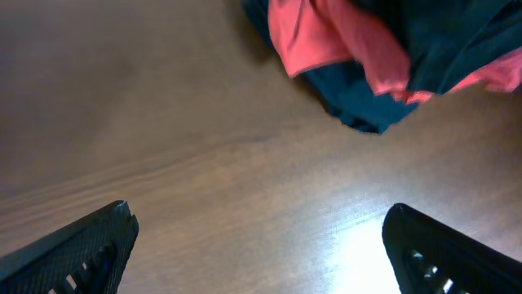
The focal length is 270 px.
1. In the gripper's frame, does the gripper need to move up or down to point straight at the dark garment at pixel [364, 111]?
down
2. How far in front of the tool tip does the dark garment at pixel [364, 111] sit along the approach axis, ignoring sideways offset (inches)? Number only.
9.5
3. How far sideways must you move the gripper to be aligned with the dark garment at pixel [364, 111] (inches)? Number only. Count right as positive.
5.1
